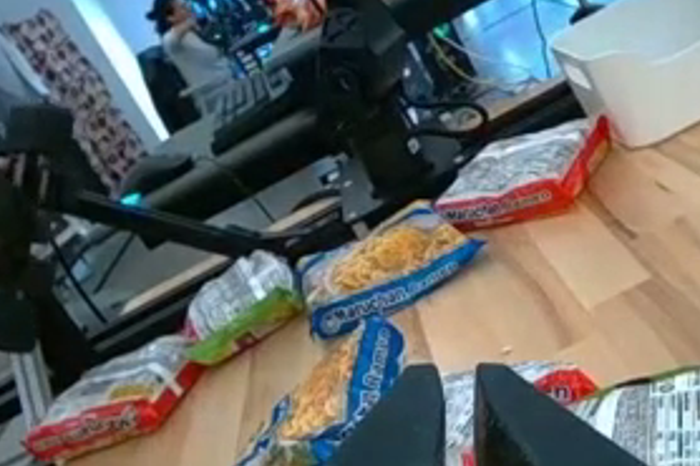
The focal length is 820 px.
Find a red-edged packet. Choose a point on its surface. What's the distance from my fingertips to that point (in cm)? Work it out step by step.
Where the fingertips would meet: at (466, 393), depth ≈ 10.9 cm
Red-edged packet: at (525, 177), depth ≈ 60.4 cm
Forward = object depth − fingertip depth = 60.4 − 10.9 = 49.5 cm
Right of the fingertips ≈ 9.1 cm
Down from the fingertips ≈ -7.5 cm
Straight-line distance = √(forward² + right² + down²) = √(49.5² + 9.1² + (-7.5)²) = 50.9 cm
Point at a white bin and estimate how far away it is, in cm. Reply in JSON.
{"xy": [663, 64], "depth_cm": 58.7}
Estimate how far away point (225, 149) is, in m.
1.07
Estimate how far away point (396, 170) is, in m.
0.74
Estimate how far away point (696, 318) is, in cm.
40.3
